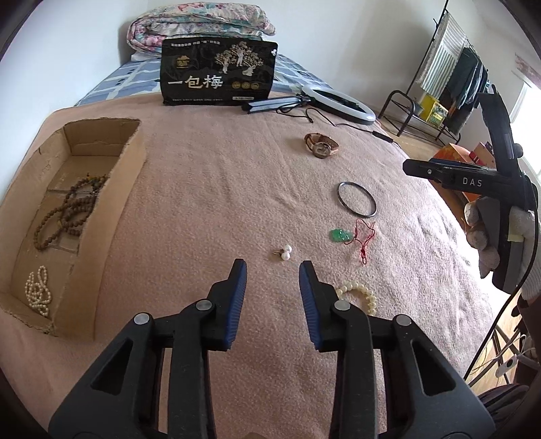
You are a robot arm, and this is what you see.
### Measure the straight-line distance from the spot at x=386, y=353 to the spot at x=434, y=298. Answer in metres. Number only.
0.262

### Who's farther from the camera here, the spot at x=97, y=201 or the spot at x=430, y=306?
spot at x=430, y=306

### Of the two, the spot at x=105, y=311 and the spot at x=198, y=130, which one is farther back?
spot at x=198, y=130

